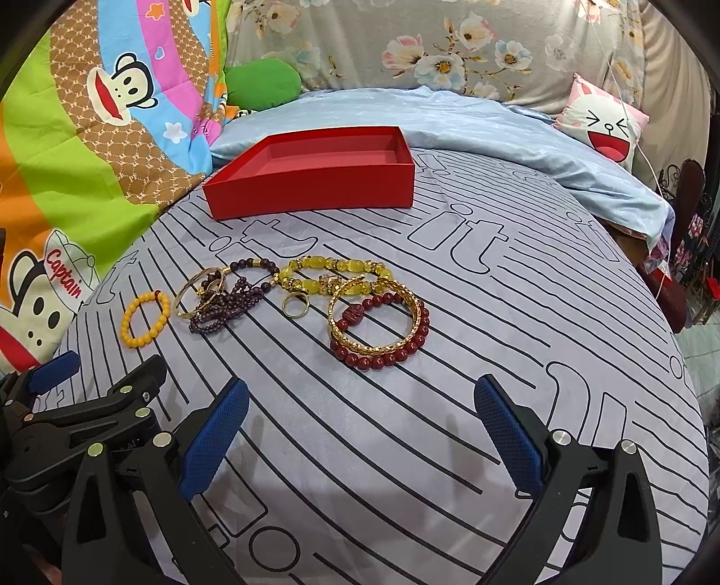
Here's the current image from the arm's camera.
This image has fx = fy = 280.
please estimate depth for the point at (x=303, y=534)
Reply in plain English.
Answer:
9.5 centimeters, roughly.
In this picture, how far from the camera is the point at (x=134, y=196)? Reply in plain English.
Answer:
I'd estimate 32.9 centimeters.
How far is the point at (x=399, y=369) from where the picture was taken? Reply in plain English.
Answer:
Roughly 16.1 centimeters.
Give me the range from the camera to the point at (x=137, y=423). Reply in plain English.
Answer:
The camera is 7.3 centimeters from the point at (x=137, y=423).
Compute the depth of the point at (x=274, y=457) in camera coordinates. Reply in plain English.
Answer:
It's about 12.4 centimeters away.
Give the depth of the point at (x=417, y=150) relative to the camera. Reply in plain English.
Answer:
About 44.8 centimeters from the camera.
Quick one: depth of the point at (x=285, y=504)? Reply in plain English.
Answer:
10.6 centimeters, roughly.
